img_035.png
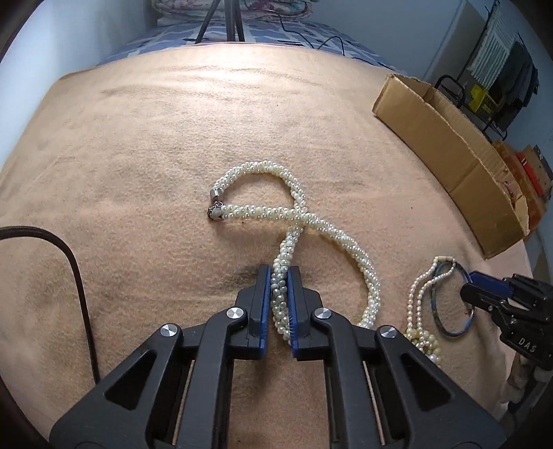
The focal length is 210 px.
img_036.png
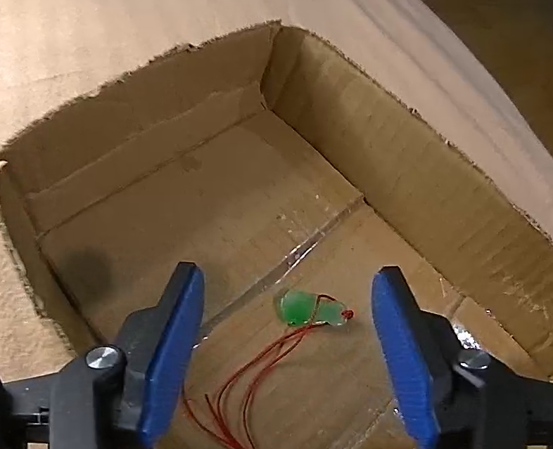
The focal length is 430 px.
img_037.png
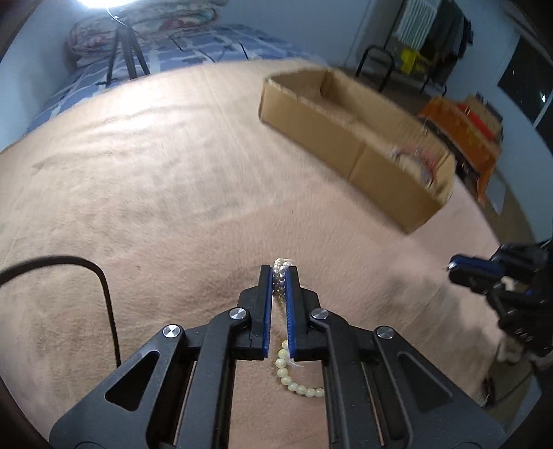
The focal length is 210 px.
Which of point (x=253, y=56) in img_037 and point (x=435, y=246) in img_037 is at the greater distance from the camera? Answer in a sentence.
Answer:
Point (x=253, y=56) in img_037 sits farther back.
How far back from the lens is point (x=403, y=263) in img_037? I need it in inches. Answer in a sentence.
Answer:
It's roughly 7.8 inches from the lens.
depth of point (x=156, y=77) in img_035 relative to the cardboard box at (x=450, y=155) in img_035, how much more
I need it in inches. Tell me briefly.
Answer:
Around 1.9 inches, I think.
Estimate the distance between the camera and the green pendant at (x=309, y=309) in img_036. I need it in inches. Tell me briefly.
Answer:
Close to 7.9 inches.
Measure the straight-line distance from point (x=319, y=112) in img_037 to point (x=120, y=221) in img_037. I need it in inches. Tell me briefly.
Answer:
approx 8.9 inches
